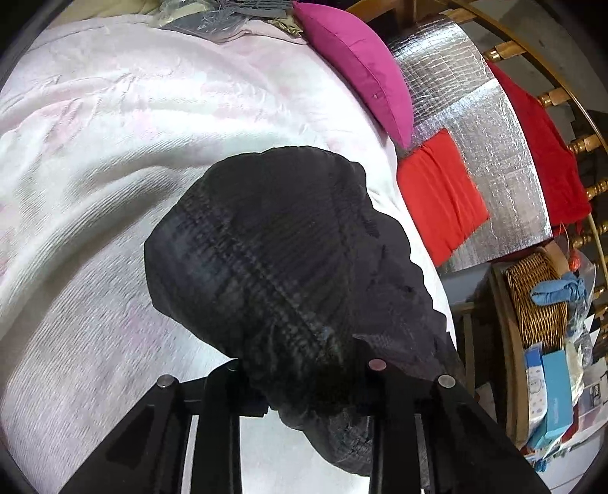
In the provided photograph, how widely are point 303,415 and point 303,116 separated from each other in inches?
17.24

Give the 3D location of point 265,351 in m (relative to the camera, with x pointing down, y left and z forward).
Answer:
(0.033, 0.014, 0.079)

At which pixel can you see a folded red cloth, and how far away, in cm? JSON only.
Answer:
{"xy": [441, 194], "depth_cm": 65.7}

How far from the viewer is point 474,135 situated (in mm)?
601

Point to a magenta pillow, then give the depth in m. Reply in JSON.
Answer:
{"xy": [361, 65], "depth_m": 0.324}

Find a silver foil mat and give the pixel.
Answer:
[486, 125]

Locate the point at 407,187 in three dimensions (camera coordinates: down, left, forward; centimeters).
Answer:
(-22.0, -31.7, 62.9)

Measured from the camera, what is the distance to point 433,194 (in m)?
0.650

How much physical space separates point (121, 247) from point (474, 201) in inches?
38.26

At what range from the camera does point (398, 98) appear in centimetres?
35.8

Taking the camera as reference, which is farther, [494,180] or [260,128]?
[494,180]

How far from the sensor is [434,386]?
0.063 metres

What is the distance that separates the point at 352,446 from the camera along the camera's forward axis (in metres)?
0.080

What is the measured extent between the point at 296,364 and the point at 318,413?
0.075 ft

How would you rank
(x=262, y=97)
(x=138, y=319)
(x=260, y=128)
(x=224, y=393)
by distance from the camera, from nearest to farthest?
(x=224, y=393) → (x=138, y=319) → (x=260, y=128) → (x=262, y=97)

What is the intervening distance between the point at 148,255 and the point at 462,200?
2.944ft

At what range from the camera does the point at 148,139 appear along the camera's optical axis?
0.423ft

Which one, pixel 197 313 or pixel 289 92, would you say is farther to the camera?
pixel 289 92

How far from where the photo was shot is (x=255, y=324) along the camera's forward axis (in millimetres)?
80

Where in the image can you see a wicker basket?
(540,323)

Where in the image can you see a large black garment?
(289, 258)

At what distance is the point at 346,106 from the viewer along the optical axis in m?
0.387
